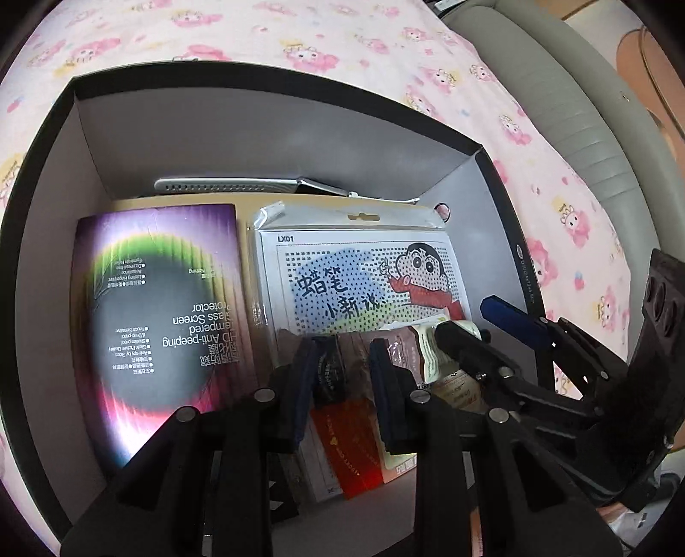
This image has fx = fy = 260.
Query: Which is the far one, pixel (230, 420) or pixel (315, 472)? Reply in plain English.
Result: It's pixel (315, 472).
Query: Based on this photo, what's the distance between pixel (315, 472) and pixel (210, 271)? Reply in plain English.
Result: They're about 122 mm apart.
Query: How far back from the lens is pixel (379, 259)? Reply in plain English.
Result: Pixel (379, 259) sits about 174 mm away.
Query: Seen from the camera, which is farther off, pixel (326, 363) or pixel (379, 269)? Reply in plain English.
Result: Pixel (379, 269) is further away.
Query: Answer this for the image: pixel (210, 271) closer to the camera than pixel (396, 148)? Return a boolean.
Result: true
